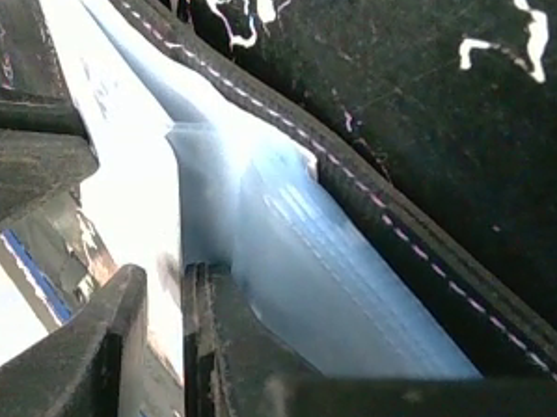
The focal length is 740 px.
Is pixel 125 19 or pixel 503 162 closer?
pixel 503 162

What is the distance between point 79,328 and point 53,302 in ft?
0.814

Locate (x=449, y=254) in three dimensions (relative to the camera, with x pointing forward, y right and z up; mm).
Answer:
(94, 21, -6)

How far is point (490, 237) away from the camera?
0.292 ft

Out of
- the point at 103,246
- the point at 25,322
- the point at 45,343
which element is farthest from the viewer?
the point at 25,322

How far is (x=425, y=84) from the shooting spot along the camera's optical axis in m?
0.086

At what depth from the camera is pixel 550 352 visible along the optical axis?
8.7 cm

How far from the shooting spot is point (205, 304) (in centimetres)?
11.4

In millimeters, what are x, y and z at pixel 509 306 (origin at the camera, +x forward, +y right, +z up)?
(90, 27, -12)

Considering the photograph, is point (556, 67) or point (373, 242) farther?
point (373, 242)

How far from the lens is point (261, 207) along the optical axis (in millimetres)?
116

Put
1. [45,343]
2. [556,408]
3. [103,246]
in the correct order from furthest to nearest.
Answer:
[103,246] → [45,343] → [556,408]

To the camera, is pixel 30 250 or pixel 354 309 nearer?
pixel 354 309

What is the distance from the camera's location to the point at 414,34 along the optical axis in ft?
0.276

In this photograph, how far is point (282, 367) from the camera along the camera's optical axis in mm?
89

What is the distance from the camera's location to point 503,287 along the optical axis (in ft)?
0.299

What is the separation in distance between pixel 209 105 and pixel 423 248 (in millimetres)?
42

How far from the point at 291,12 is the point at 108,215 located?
0.103 m

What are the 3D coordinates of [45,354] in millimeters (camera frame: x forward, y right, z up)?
(91, -30, -19)

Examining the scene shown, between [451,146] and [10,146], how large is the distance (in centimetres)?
10.0

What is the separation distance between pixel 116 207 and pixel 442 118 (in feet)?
0.349

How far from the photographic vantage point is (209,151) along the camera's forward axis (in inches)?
4.75

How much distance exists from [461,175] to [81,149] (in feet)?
0.329
